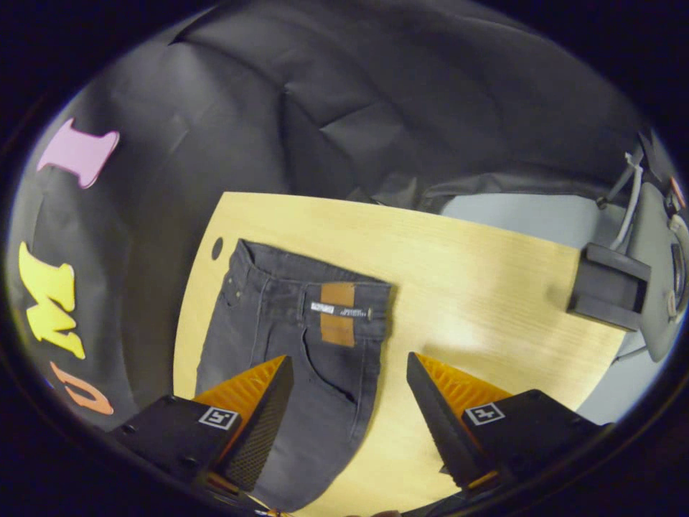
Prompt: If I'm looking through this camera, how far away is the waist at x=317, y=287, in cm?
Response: 21.4 cm

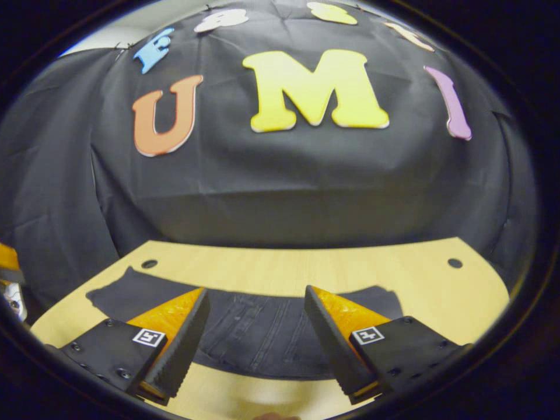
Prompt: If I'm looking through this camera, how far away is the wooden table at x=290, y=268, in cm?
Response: 47.0 cm

